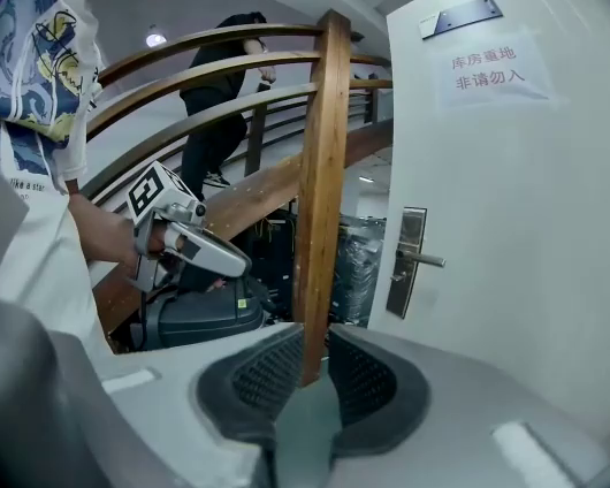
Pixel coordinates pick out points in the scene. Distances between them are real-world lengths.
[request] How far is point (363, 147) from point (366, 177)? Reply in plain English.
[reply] That's roughly 254.2 cm.
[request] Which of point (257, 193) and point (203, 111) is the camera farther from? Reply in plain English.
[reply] Point (257, 193) is the more distant one.
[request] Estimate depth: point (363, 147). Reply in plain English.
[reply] 97.0 cm from the camera.
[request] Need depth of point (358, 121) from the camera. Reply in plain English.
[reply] Point (358, 121) sits about 238.3 cm away.
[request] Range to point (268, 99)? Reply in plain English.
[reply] 54.9 cm from the camera.
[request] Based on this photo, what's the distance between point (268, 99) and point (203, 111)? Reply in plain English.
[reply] About 25.1 cm apart.
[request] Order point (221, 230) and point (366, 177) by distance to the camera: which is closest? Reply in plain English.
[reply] Point (221, 230) sits closer.
